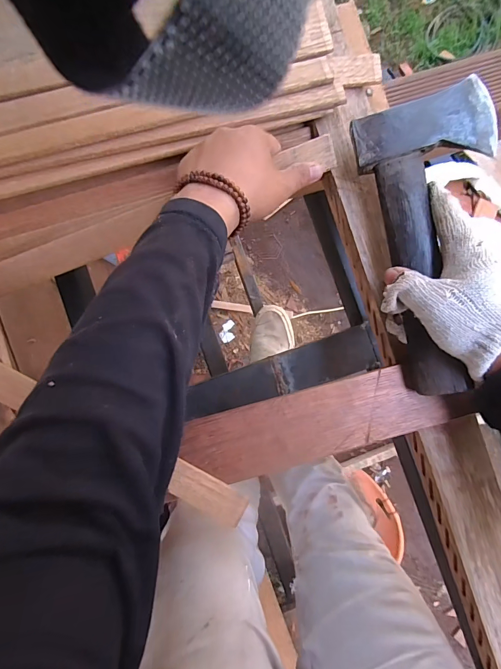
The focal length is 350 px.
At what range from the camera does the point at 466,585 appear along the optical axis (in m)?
0.355

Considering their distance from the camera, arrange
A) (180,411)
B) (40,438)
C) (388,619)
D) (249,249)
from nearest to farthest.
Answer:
(40,438) < (180,411) < (388,619) < (249,249)

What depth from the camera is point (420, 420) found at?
0.341 m

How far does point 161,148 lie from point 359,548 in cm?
49.6

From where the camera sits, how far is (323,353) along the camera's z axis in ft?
1.531

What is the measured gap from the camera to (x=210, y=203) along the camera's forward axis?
0.258 meters

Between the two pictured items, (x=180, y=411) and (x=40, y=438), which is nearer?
(x=40, y=438)

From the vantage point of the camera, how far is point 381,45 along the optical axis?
160.4cm

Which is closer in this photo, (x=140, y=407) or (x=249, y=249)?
(x=140, y=407)

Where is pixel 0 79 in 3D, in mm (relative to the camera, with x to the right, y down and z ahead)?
(-249, -254, 354)

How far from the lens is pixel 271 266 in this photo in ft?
5.222

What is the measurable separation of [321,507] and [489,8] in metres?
2.209

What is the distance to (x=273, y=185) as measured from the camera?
295 millimetres

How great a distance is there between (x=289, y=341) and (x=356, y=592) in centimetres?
53.2

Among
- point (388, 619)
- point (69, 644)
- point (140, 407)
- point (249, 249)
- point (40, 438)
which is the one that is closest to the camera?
point (69, 644)

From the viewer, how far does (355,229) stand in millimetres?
359

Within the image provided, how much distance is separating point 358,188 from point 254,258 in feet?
4.071

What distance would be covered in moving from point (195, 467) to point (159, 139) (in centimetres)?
31.6

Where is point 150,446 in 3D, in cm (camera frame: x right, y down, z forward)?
(-5.9, 6.6, 20.9)

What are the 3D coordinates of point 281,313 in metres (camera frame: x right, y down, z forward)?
(0.074, -0.051, 0.857)

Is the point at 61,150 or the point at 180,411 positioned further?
the point at 61,150

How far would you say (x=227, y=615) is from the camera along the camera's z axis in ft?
1.117
